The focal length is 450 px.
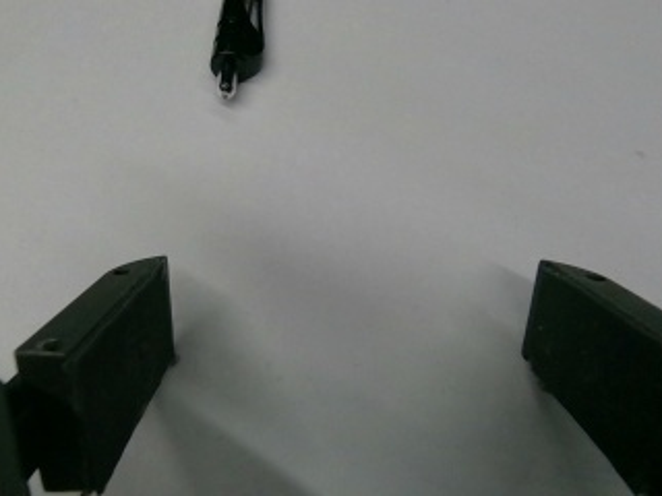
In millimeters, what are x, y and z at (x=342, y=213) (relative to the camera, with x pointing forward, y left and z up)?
(121, -3, 9)

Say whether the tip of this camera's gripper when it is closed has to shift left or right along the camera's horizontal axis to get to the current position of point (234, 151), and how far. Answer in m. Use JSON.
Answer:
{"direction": "left", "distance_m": 0.030}

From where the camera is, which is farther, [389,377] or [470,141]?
[470,141]

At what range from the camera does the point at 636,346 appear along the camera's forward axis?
0.06 m

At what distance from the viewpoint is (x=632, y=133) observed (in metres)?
0.14

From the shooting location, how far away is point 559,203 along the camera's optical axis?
127mm

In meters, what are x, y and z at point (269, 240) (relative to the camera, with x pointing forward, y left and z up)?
(0.116, 0.016, 0.002)

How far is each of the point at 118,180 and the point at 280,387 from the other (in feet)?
0.24

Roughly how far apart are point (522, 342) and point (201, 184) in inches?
3.58

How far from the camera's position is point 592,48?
6.23 inches

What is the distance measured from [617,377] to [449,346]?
41mm

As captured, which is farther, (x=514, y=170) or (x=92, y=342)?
(x=514, y=170)

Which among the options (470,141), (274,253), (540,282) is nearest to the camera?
(540,282)

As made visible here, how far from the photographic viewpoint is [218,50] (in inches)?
5.51

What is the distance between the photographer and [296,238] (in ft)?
0.38

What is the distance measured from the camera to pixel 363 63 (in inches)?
5.88

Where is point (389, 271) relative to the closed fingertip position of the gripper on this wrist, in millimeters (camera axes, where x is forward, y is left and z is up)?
(1, -13, 0)

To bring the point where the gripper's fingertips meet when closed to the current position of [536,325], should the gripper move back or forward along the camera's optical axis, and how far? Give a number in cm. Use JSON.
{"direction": "back", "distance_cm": 2.5}

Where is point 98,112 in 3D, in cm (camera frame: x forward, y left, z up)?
(13.4, 7.2, 4.2)

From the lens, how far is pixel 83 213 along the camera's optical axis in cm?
11.7

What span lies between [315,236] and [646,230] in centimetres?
8.8

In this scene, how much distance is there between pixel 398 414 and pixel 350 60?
0.11m

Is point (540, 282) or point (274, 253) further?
point (274, 253)

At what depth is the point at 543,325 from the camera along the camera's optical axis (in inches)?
3.34

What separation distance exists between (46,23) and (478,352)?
176mm

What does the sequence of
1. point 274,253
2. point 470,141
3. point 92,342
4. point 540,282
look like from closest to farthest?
point 92,342, point 540,282, point 274,253, point 470,141

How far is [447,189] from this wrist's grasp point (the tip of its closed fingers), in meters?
0.04
